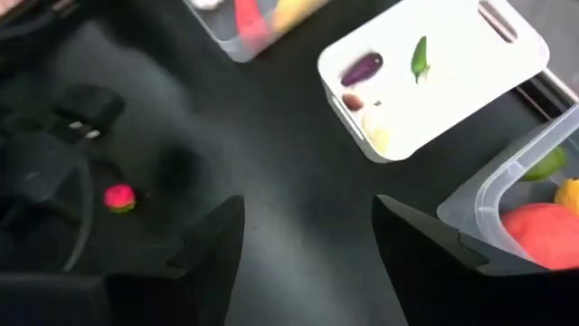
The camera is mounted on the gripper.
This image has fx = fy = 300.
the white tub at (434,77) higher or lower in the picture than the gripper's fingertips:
higher
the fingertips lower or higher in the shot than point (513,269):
higher
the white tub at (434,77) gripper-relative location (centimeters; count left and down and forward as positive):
(-16.9, -2.7, 27.9)
